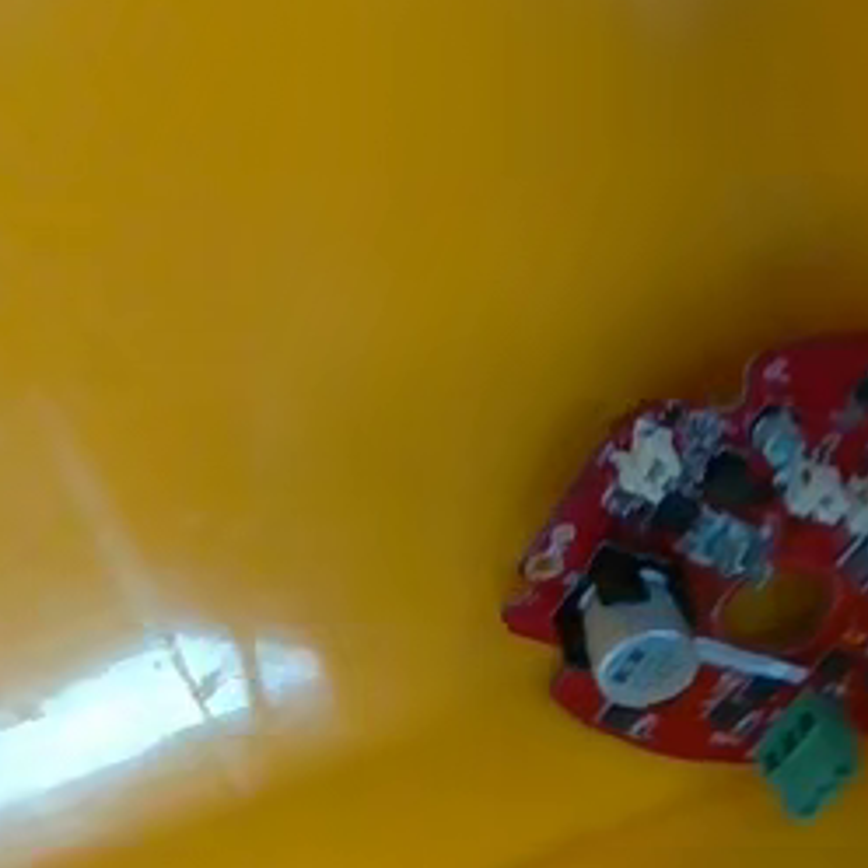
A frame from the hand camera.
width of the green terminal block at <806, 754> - 17 mm
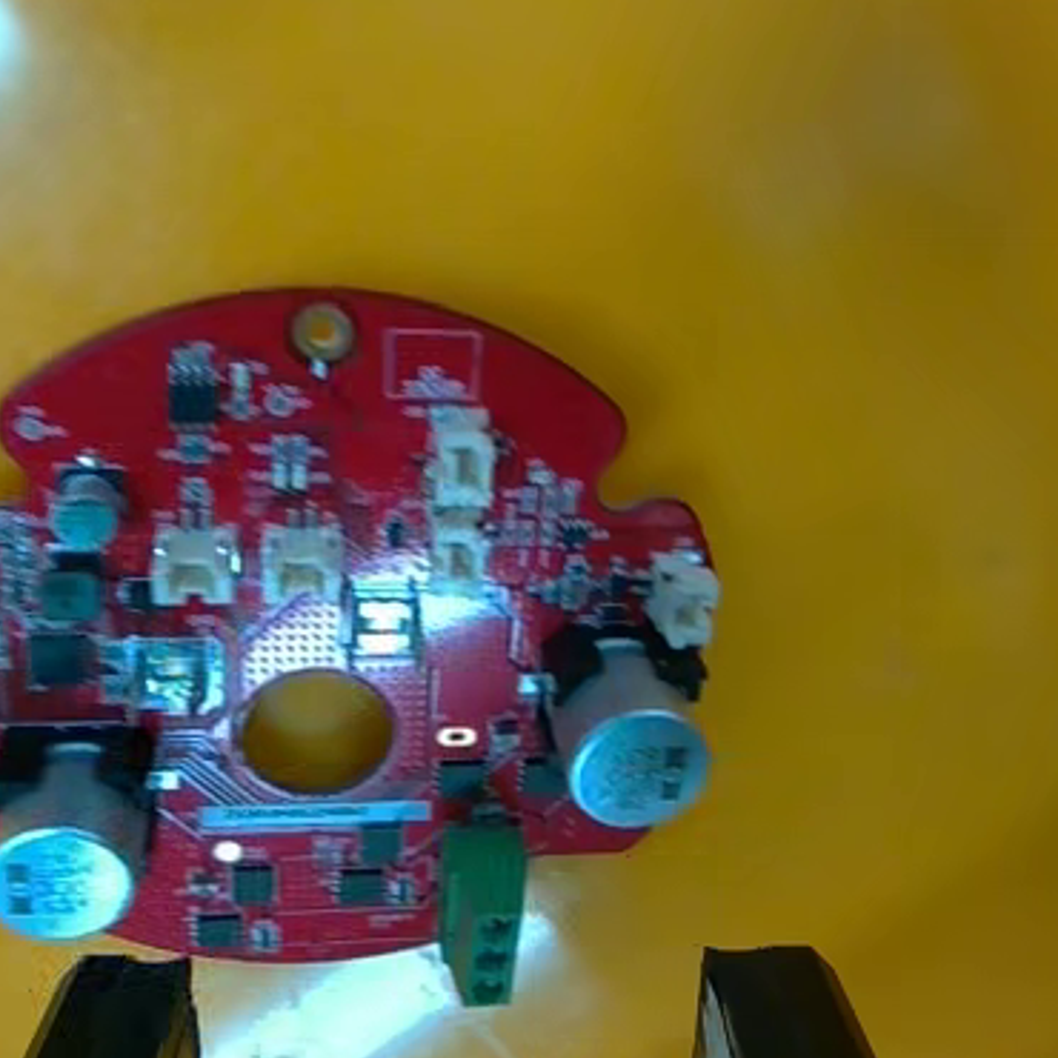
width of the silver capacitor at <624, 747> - 14 mm
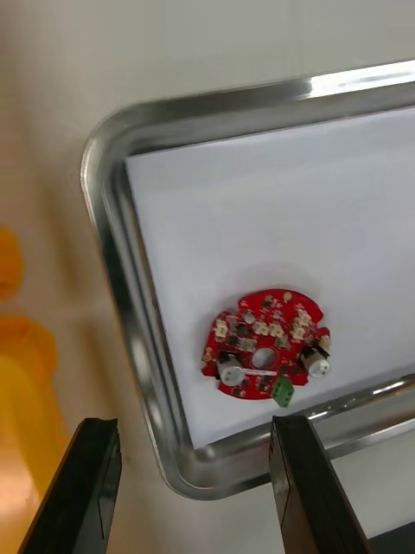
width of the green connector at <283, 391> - 13 mm
